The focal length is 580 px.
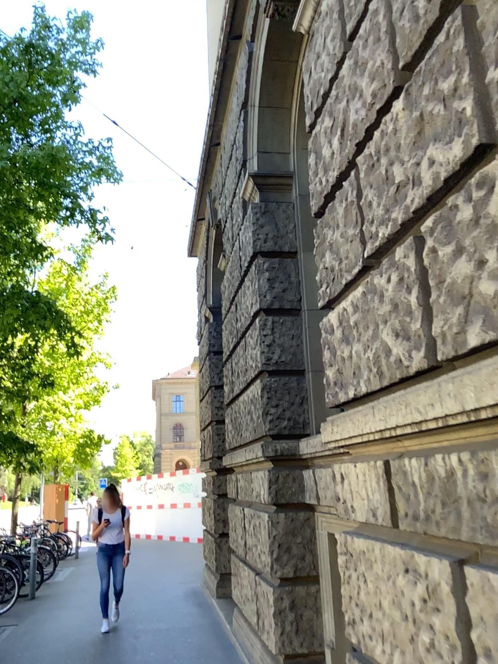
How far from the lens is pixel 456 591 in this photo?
165cm

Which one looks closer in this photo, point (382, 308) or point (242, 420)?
point (382, 308)

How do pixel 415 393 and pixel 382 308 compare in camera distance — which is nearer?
pixel 415 393

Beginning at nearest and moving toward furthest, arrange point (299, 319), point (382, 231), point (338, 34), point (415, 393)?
point (415, 393) → point (382, 231) → point (338, 34) → point (299, 319)

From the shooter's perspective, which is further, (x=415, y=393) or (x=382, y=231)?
(x=382, y=231)

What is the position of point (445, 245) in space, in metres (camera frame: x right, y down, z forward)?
(0.58, -0.25, 1.72)

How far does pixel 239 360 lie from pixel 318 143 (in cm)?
234

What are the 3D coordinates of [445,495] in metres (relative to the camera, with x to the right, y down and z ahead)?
(0.58, 0.49, 1.74)

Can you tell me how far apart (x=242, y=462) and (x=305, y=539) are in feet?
2.65

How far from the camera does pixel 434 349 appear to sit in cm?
178

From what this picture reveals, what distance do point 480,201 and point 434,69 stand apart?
529 mm

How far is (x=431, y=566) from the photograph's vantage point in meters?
1.80

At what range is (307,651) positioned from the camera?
13.9 feet

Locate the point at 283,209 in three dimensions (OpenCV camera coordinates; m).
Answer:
(0.29, -1.04, 5.00)

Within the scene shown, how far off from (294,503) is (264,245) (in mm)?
2080

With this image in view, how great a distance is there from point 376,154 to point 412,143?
0.30 metres

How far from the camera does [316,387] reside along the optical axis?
4505mm

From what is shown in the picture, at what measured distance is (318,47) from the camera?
2.97 metres

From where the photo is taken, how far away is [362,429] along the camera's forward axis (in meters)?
2.35

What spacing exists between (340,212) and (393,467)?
1163 mm

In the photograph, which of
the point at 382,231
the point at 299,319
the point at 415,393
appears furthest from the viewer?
the point at 299,319

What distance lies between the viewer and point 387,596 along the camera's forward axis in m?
2.13

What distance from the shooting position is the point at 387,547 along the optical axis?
6.96 ft
